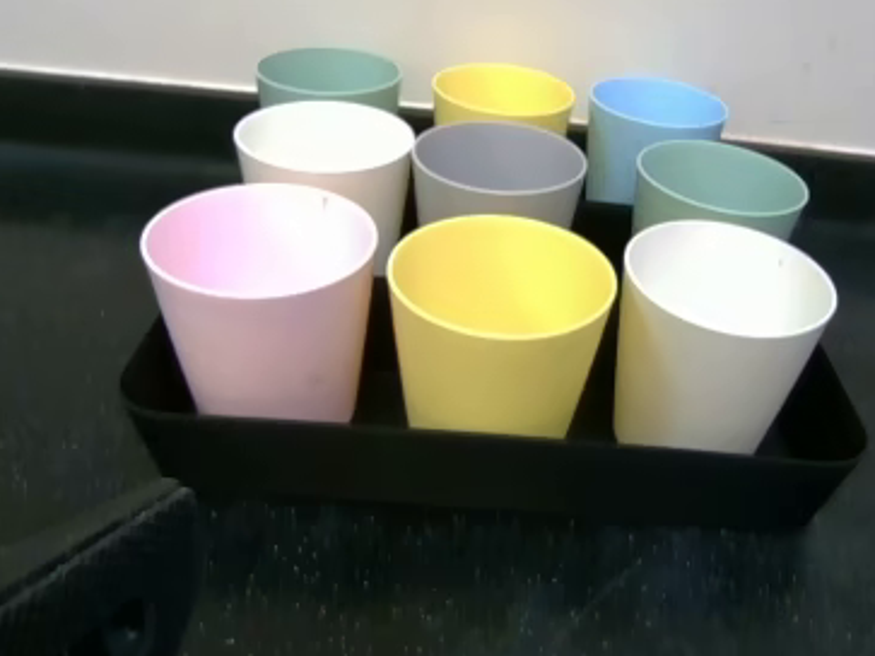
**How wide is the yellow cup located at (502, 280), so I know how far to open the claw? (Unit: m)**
approximately 0.065 meters

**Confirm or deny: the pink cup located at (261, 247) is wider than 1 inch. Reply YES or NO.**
YES

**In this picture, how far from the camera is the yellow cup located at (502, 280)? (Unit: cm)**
approximately 28.7 centimeters

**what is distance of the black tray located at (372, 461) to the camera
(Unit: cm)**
approximately 26.2 centimeters

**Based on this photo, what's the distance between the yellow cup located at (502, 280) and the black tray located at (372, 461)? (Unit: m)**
approximately 0.079 meters

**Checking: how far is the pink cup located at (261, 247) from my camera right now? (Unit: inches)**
approximately 11.2 inches

